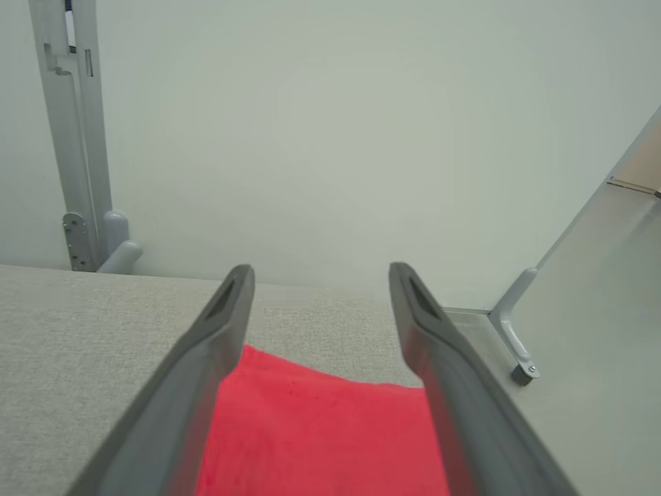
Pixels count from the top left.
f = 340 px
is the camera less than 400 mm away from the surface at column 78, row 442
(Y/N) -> Y
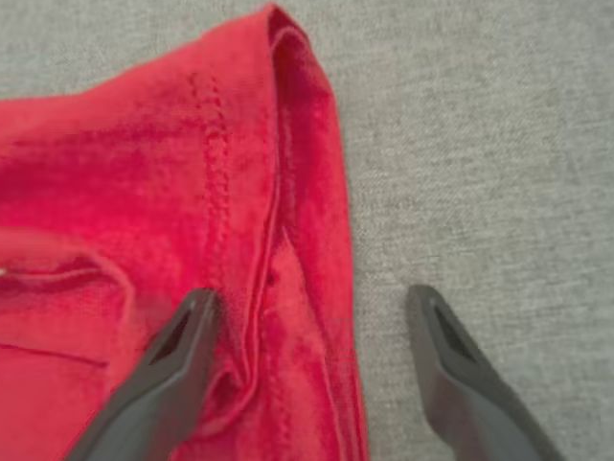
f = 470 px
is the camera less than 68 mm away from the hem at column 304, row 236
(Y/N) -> N
